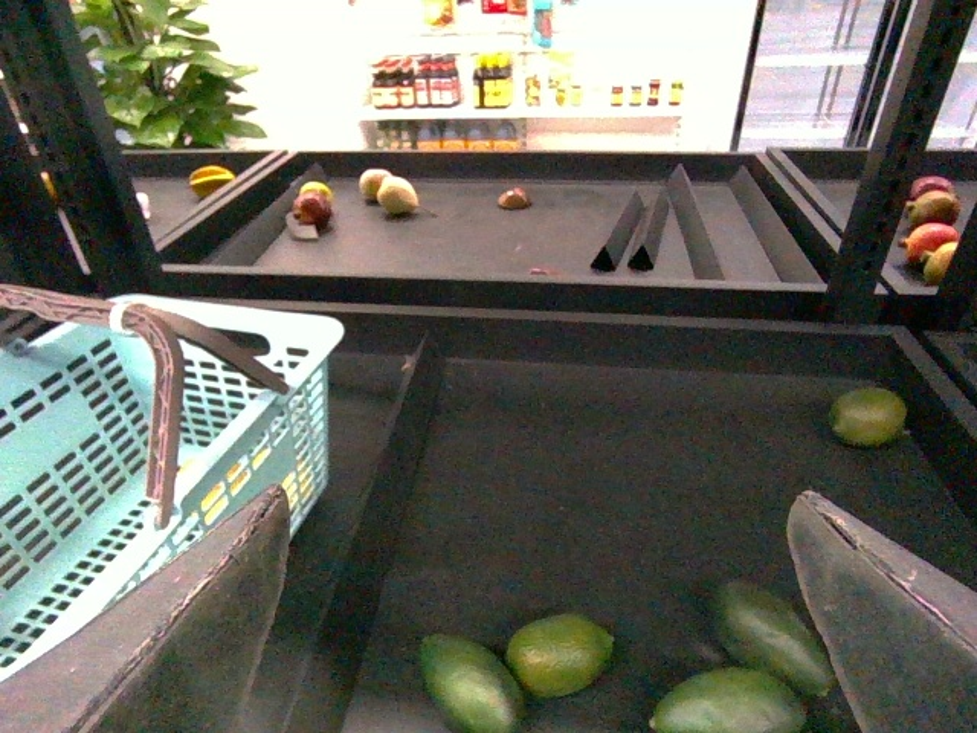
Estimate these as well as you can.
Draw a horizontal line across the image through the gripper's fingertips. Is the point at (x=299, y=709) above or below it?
below
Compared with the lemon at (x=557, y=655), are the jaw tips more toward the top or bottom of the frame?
top
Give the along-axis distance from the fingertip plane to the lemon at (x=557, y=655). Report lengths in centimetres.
21.2 cm
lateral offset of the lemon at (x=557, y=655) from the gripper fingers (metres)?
right: 0.043 m
